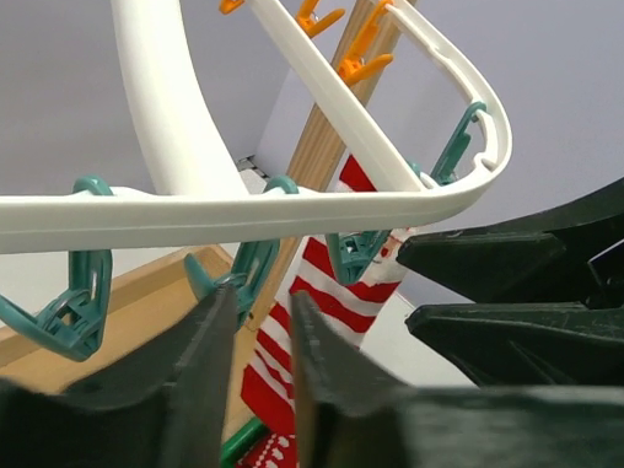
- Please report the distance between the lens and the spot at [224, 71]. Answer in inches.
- around 30.0 in
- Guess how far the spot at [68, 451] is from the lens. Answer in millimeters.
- around 43 mm
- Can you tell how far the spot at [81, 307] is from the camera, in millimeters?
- around 136 mm
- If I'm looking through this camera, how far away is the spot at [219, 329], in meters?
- around 0.117 m
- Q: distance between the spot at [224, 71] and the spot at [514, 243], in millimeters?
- around 638 mm
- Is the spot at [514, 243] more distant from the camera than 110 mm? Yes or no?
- yes
